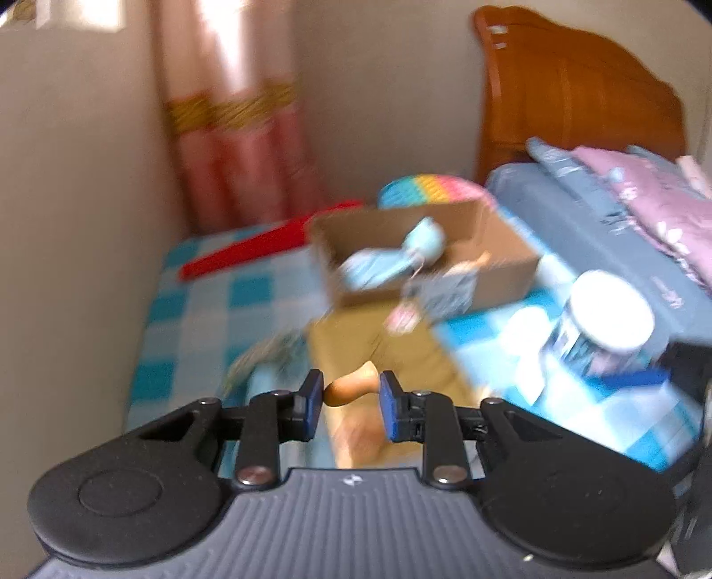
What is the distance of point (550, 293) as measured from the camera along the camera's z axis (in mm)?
362

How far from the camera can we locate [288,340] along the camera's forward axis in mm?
288

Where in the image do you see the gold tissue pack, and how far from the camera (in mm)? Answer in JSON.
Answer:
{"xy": [378, 352], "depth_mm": 233}

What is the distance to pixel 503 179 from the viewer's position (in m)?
0.980

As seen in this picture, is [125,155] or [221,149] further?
[221,149]

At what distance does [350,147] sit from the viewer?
1075 millimetres

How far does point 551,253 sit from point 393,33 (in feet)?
2.987

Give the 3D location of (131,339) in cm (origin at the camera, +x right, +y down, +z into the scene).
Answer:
(-23.9, 4.3, 30.1)

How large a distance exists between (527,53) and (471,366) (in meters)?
1.189

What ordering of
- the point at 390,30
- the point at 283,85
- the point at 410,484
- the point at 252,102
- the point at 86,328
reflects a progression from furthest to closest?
the point at 390,30
the point at 283,85
the point at 252,102
the point at 86,328
the point at 410,484

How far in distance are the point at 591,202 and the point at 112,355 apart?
1134 millimetres

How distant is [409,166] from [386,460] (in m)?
1.178

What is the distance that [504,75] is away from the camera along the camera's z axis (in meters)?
0.842

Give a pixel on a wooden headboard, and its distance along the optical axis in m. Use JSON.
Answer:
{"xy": [579, 89], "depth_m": 0.889}

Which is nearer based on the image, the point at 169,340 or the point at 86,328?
the point at 86,328

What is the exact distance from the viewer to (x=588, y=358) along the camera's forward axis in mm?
255

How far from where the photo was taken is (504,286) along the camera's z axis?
1.062 feet

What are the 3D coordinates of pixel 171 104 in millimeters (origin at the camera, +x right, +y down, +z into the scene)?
(-308, -334, 435)

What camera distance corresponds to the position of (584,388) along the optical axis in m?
0.259
